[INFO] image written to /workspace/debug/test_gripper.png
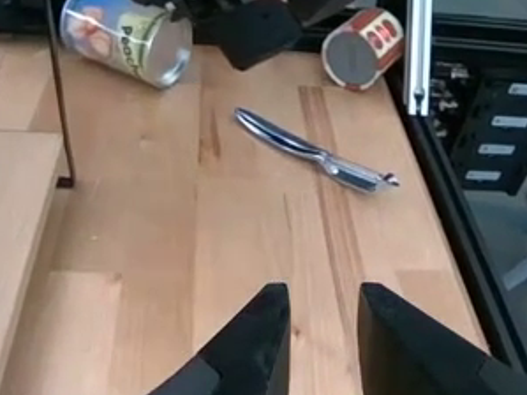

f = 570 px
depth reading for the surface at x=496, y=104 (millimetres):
665
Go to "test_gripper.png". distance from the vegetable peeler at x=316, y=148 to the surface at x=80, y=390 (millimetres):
269
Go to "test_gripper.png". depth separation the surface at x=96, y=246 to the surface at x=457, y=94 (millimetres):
275
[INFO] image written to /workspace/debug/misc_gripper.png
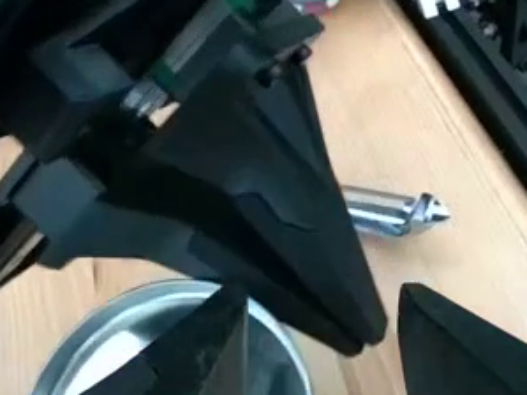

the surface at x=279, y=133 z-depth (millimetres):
141
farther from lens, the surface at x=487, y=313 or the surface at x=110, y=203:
surface at x=487, y=313
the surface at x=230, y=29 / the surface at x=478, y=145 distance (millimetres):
174
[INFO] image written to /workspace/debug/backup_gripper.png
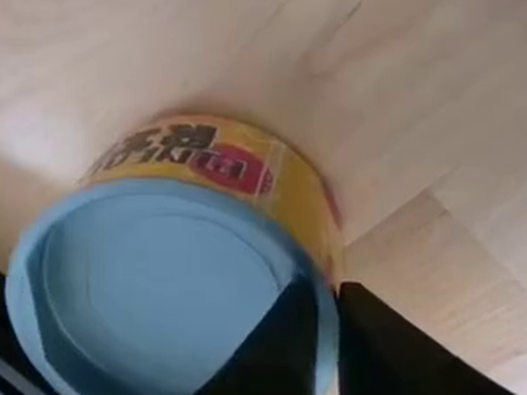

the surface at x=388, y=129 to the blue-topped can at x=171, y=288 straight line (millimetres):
57
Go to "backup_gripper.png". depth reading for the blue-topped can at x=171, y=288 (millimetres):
123
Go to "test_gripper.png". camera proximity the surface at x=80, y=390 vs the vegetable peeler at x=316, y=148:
surface at x=80, y=390
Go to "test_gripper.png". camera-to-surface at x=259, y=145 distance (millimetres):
493
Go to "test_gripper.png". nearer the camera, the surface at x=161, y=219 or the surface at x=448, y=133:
surface at x=161, y=219
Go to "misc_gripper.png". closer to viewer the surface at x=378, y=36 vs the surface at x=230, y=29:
surface at x=230, y=29
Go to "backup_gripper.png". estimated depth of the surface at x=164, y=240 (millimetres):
119
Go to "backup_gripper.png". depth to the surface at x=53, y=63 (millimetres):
134
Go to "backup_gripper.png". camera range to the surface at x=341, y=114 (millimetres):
122
